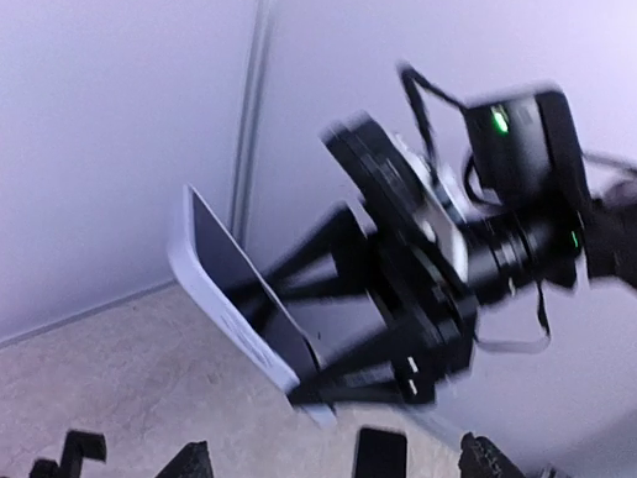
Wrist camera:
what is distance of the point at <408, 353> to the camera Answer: 191 mm
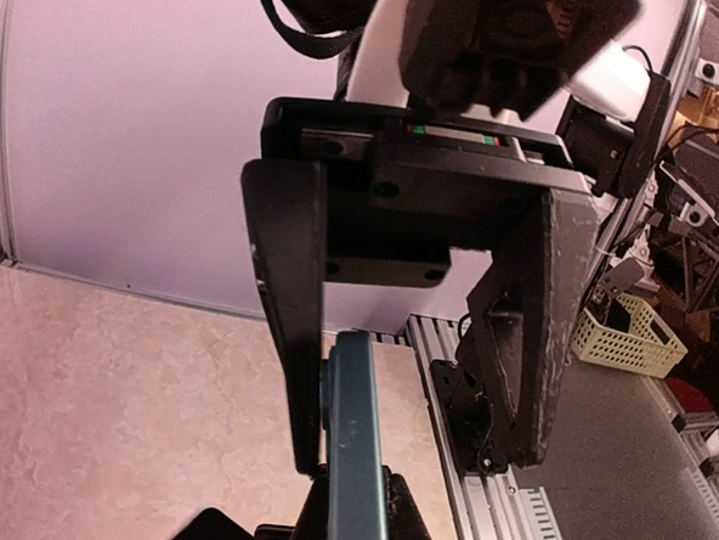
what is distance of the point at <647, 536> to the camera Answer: 402 mm
